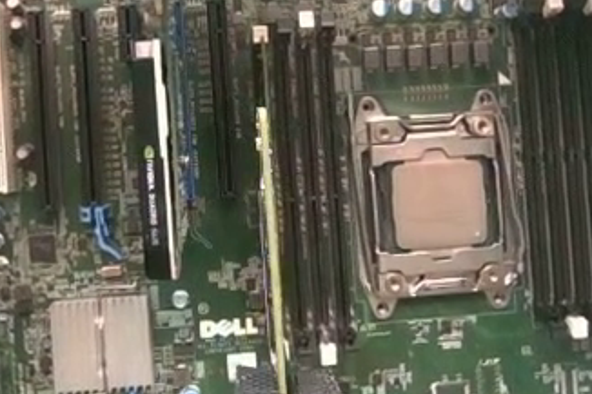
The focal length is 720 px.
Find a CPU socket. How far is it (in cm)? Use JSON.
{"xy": [436, 224], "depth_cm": 33.0}
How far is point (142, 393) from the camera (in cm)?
32.9
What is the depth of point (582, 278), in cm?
33.6
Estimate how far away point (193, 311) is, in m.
0.332
